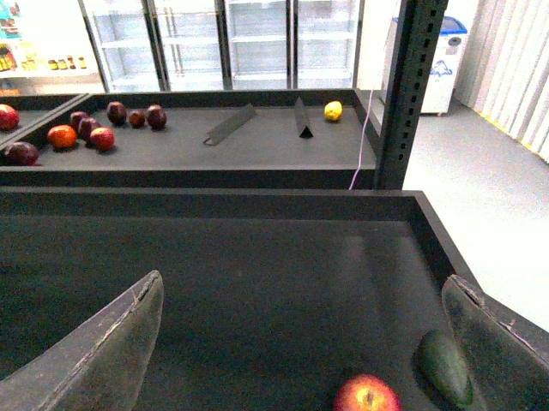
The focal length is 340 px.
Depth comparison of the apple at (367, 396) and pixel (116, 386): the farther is the apple at (367, 396).
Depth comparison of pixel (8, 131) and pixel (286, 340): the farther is pixel (8, 131).
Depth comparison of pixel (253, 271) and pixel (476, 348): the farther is pixel (253, 271).
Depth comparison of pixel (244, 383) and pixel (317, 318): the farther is pixel (317, 318).
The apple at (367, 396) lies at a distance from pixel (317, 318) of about 6.6 inches.
